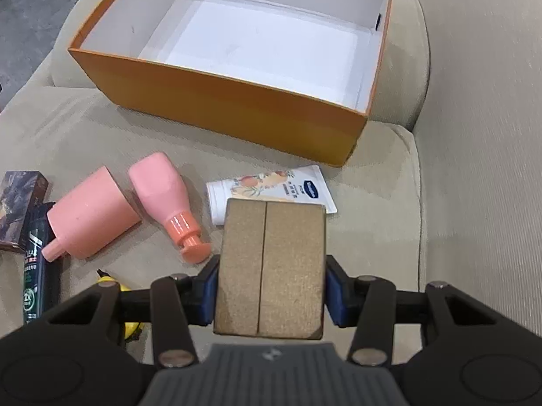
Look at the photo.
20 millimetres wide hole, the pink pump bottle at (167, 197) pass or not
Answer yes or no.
no
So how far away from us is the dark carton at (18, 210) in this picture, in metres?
approx. 0.26 metres
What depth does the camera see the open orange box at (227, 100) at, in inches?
approx. 11 inches
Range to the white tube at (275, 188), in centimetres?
approx. 29 centimetres
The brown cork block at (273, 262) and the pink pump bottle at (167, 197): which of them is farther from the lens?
the pink pump bottle
